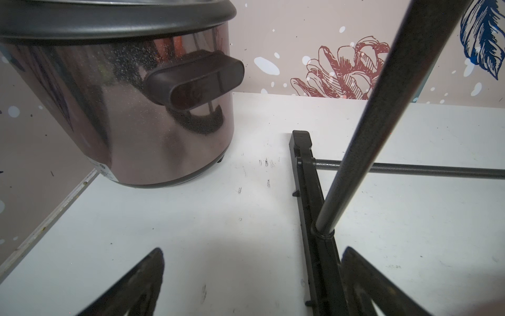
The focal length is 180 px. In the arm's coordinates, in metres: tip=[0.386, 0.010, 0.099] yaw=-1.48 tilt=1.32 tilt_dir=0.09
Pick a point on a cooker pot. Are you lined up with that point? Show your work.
Cooker pot: pixel (122, 109)
Spot straight below the gripper: (249, 298)
Offset right in the image ≈ -0.100 m
Offset up in the image ≈ 0.086 m
Image right, in the arm's axes = (cos(yaw), sin(yaw)) = (cos(-1.48), sin(-1.48)) = (0.091, -0.996)
Image up, in the arm's axes = (-sin(yaw), cos(yaw)) = (0.996, 0.091)
Move = offset right × image right + offset up × image up = -0.100 × (0.091, -0.996) + 0.086 × (0.996, 0.091) = (0.077, 0.107) m
New position = tip + move = (0.386, 0.010) + (0.077, 0.107) = (0.463, 0.117) m
Distance to move = √(0.077² + 0.107²) = 0.132 m
Lined up (within 0.02 m)? 0.132 ≥ 0.02, so no
